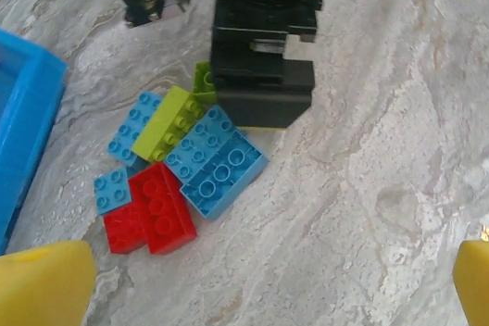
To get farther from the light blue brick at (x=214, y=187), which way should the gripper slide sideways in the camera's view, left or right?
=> Right
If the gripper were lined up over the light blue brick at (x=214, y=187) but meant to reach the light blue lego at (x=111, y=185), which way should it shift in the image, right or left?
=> Left
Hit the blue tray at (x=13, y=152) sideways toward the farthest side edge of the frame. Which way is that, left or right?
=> Right
